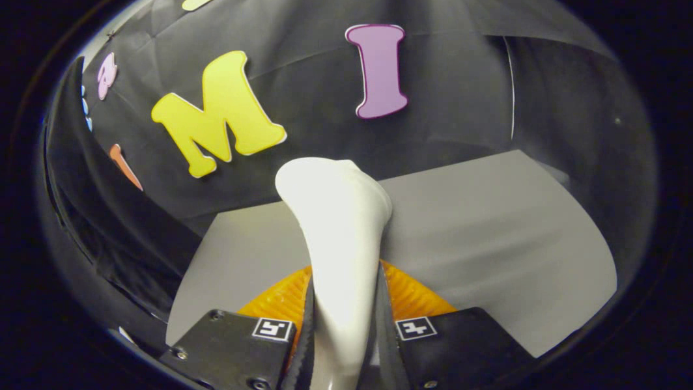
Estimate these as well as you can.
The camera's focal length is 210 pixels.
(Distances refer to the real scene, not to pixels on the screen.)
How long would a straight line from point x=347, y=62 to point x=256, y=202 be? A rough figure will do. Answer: about 0.55 m
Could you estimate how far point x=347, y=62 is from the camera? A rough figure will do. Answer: about 0.41 m
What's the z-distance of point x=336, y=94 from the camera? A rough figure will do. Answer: about 0.47 m
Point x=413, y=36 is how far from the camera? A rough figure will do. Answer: about 0.36 m
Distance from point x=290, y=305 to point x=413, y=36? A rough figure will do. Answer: about 0.62 m
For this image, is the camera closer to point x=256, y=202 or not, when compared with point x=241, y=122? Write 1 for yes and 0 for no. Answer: 0
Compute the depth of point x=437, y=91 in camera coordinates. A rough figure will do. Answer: about 0.47 m
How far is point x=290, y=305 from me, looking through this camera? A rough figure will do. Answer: about 0.09 m
